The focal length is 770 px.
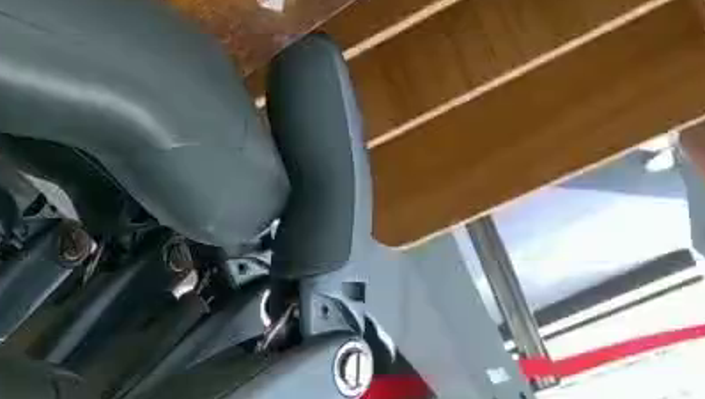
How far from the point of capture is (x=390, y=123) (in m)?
0.21

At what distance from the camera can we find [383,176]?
233 millimetres

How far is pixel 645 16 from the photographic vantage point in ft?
0.67

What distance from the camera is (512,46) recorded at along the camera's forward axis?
192 millimetres

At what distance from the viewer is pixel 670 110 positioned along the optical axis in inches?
8.09

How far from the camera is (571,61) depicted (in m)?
0.21

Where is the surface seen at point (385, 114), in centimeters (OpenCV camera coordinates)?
(0.8, -2.3, 20.8)

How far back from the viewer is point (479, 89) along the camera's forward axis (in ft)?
0.64

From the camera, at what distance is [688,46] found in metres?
0.20

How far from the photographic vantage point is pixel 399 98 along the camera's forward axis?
0.21 meters
